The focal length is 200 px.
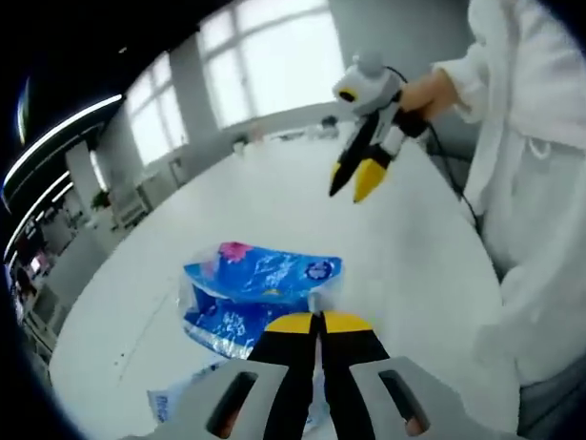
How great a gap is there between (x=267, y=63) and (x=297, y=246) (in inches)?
93.49

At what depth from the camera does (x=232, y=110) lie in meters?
2.227

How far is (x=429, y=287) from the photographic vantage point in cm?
21.3

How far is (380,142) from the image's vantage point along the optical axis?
0.202m

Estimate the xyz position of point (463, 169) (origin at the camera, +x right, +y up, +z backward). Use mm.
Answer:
(1167, 365, -998)

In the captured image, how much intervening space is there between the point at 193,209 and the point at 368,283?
24.63 inches

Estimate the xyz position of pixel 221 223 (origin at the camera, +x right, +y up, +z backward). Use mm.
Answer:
(-189, -9, -510)

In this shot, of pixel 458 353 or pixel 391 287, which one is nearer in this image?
pixel 458 353

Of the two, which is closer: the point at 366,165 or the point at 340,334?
the point at 340,334

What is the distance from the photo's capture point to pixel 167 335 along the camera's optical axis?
0.817ft

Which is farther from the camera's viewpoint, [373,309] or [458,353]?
[373,309]

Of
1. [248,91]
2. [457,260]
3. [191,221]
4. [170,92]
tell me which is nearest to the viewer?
[457,260]

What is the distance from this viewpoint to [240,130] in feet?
7.623

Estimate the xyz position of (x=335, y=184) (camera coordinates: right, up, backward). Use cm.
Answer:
(5.9, 4.9, -27.4)

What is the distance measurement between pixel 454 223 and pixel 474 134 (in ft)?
6.165

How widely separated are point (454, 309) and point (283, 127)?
2339 mm

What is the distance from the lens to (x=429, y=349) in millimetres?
149

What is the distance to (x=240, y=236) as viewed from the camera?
1.422ft

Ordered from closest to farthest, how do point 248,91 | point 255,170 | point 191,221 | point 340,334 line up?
1. point 340,334
2. point 191,221
3. point 255,170
4. point 248,91

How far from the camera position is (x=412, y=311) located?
19.7 cm

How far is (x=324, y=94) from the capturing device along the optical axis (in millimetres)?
1866

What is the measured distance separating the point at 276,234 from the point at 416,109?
33.4cm

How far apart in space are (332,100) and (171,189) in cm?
264.1
